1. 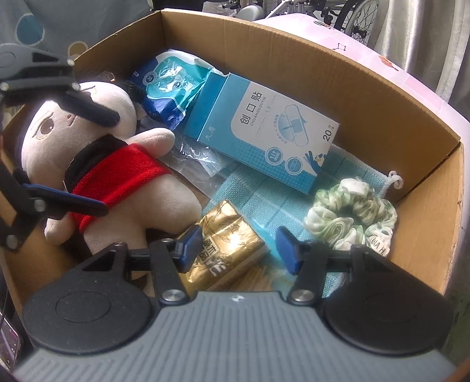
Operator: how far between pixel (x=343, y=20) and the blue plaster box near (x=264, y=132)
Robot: 868 mm.
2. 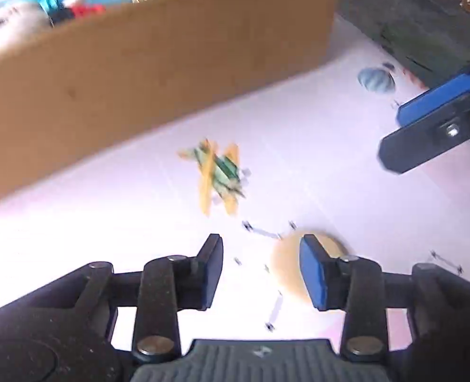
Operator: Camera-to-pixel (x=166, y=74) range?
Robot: 223 mm.
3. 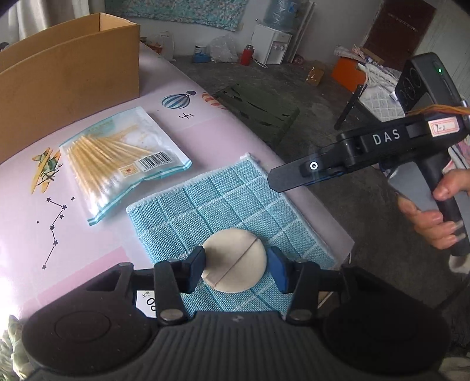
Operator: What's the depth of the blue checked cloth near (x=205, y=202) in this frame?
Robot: 185 mm.
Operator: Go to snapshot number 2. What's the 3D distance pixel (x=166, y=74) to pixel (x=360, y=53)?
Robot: 237 mm.
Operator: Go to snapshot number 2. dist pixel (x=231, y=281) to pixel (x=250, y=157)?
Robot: 98 mm.
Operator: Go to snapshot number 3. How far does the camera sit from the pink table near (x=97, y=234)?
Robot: 164 mm.
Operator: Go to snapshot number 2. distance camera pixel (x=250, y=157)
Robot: 267 mm.
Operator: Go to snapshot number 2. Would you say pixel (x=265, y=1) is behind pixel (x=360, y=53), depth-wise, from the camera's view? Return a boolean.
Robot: False
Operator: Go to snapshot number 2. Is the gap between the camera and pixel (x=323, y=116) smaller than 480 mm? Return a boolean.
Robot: True
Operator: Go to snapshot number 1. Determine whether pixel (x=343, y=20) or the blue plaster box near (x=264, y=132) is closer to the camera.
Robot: The blue plaster box near (x=264, y=132).
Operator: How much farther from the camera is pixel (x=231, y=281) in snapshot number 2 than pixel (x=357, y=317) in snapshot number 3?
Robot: 159 mm.
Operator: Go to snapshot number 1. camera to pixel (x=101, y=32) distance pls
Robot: 812 mm.
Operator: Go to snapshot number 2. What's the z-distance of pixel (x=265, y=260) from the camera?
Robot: 222 mm.
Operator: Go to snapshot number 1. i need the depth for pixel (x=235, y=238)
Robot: 144 mm.
